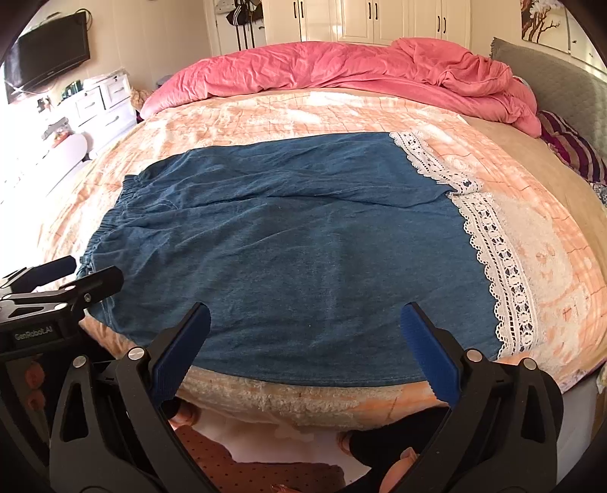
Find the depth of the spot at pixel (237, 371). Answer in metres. 0.147
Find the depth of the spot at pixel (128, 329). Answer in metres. 0.158
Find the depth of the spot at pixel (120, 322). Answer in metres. 0.159
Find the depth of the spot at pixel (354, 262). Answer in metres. 0.189
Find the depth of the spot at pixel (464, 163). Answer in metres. 0.316
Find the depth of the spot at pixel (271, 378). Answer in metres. 0.144
